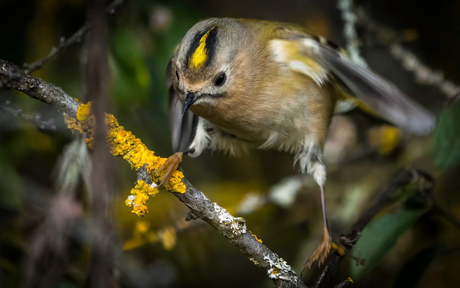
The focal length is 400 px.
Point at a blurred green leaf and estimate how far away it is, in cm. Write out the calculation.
Position in the image: (382, 238)
Endpoints: (350, 272), (423, 208)
Size in pixels = sqrt((423 - 350)^2 + (272 - 208)^2) = 97 px
Actual size: about 2.1 cm
Depth = focal length * actual size / size in pixels = 400 * 2.1 / 97 = 8.7 cm
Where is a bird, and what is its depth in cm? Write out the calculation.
Position in the image: (273, 96)
Endpoints: (167, 77), (433, 121)
Size in pixels = sqrt((433 - 167)^2 + (121 - 77)^2) = 270 px
Actual size: about 6.6 cm
Depth = focal length * actual size / size in pixels = 400 * 6.6 / 270 = 9.8 cm
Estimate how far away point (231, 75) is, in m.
0.09
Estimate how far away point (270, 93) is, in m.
0.09
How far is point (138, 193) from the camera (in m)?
0.07
